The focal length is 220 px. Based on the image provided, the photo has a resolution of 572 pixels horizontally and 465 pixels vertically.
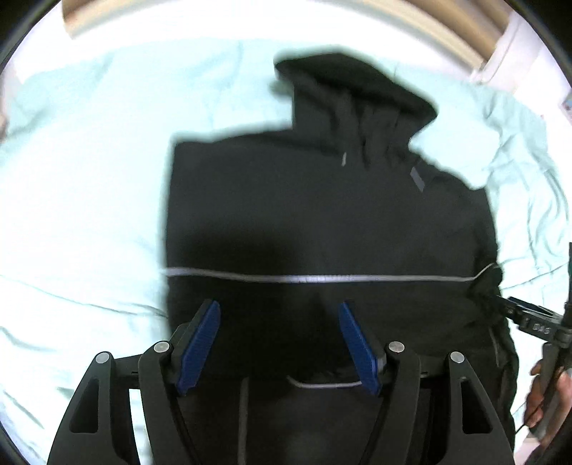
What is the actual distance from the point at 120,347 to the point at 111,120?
31.6cm

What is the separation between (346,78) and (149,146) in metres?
0.305

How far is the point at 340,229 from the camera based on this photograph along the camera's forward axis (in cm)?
19.5

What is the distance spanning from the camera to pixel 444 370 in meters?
0.057

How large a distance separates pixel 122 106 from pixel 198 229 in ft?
0.967

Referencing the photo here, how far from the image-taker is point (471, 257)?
21.4 cm

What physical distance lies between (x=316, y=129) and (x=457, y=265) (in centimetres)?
24.3

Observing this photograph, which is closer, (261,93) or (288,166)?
(288,166)

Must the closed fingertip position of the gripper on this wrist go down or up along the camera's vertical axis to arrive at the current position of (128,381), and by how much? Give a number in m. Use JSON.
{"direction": "down", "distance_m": 0.020}

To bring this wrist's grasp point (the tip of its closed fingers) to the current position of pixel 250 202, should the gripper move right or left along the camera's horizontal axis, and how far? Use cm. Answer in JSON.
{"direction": "left", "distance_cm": 2.7}

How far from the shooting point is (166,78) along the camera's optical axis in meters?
0.277

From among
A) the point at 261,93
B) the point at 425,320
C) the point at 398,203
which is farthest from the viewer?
the point at 261,93

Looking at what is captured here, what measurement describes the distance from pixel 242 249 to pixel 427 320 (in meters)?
0.190

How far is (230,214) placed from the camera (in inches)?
7.00

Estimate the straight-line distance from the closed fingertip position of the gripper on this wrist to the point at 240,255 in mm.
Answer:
53

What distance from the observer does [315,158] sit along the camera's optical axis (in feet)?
0.746

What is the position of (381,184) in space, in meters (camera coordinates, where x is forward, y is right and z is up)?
(0.234, 0.118, 0.065)

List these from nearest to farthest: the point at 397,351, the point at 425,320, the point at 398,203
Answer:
the point at 397,351, the point at 425,320, the point at 398,203

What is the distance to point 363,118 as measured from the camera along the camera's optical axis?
0.269 metres

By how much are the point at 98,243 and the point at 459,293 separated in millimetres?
415

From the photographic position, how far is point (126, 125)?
0.226 metres

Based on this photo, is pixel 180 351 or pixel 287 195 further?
pixel 287 195

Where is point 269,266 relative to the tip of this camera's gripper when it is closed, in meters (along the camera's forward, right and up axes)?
(0.039, -0.009, 0.015)

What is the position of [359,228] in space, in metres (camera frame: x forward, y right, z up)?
(0.201, 0.074, 0.011)

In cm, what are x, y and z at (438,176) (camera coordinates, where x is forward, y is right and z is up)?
(26.8, 24.4, 9.8)

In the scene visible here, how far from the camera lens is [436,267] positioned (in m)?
0.201

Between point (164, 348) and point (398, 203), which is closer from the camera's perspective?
point (164, 348)
